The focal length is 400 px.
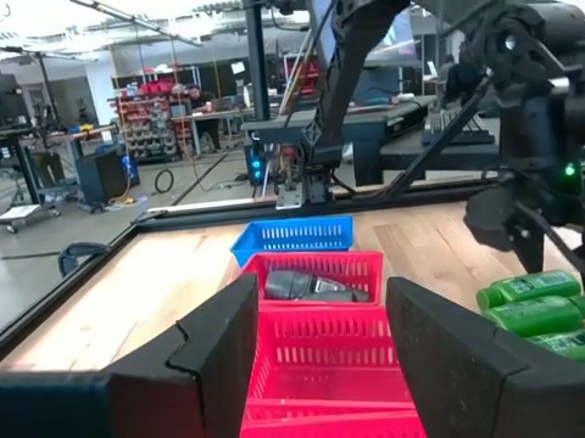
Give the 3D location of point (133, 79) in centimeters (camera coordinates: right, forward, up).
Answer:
(-173.2, 426.4, 151.8)

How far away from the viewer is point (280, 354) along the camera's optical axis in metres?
0.404

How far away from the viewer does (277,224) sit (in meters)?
0.618

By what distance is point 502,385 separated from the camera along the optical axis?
0.058 meters

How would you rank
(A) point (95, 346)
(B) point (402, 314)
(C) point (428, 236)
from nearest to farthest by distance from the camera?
(B) point (402, 314) < (A) point (95, 346) < (C) point (428, 236)

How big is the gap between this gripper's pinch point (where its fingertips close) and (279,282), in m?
0.359

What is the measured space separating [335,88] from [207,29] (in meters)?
4.196

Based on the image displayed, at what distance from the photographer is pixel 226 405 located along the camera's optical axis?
2.85 inches

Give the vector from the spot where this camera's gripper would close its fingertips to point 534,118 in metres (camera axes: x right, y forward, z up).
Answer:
(0.198, 0.228, 0.106)

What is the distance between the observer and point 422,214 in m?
0.789

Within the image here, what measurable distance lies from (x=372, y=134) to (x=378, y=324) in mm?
762

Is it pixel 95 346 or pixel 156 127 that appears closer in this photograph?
pixel 95 346

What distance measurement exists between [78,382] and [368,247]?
65.3 cm

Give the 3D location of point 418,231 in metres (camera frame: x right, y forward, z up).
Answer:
(0.226, 0.709, -0.023)

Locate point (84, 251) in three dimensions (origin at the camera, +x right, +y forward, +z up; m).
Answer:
(-0.405, 0.760, -0.063)

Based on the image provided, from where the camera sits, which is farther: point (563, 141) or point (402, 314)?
point (563, 141)

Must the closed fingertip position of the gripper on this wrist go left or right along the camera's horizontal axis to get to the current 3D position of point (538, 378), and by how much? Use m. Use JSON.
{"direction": "right", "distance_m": 0.026}

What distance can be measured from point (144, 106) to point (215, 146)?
0.866m

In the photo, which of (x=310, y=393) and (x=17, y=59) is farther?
(x=17, y=59)

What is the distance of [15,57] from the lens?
4.082 meters

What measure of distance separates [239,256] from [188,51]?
4.303 m

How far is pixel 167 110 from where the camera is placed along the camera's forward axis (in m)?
4.334

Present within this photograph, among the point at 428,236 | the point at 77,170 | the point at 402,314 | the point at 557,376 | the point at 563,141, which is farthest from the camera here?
the point at 77,170

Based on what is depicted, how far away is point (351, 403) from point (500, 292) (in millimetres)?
210

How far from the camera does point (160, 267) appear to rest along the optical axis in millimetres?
697

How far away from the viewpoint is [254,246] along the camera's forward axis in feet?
2.002

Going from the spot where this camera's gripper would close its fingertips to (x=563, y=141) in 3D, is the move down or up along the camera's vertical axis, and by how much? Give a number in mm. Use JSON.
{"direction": "up", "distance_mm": 86}
